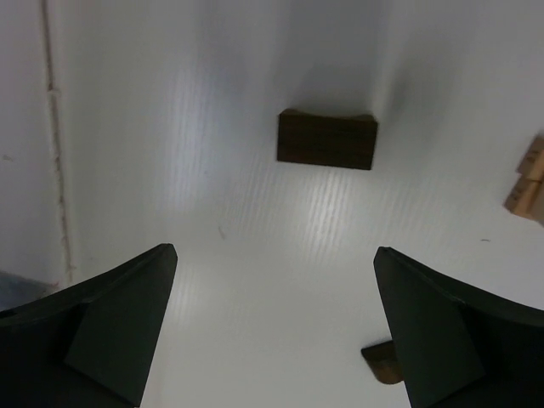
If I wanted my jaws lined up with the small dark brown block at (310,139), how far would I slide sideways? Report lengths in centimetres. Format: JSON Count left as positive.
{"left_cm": -2.3}
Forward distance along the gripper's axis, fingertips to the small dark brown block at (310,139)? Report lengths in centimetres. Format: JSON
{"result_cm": 8.1}
